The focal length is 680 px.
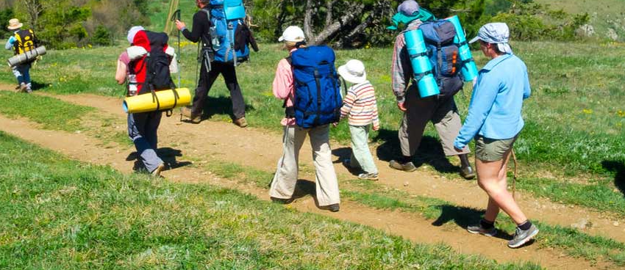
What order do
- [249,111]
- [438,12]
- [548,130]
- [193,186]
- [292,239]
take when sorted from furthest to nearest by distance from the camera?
[438,12] > [249,111] > [548,130] > [193,186] > [292,239]

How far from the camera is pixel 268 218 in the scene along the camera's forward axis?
783cm

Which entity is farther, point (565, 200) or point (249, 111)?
point (249, 111)

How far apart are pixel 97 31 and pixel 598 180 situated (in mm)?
61608

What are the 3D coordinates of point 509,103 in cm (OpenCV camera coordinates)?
(208, -35, 735)

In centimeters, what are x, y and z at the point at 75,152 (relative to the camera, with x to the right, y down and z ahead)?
(-443, 33, 1256)

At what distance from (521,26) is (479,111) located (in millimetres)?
46415

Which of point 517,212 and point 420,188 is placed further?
point 420,188

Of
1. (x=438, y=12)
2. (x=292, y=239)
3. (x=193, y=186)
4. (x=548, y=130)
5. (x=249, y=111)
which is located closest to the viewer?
(x=292, y=239)

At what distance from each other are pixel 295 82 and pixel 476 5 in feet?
81.4

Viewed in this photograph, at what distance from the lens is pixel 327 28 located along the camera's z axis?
32.1m

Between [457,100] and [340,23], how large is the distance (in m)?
17.4

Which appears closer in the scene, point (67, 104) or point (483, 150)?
point (483, 150)

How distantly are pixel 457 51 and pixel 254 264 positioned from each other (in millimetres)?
5101

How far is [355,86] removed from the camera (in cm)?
950

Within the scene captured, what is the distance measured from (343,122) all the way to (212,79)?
277cm

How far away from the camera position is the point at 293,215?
27.3ft

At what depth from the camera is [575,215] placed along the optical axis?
936 cm

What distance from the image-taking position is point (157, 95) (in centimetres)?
956

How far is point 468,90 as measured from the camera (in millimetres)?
16584

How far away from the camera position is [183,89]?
32.4 feet

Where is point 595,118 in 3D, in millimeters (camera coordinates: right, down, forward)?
(5890, -366, 14625)

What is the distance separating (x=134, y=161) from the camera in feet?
39.3
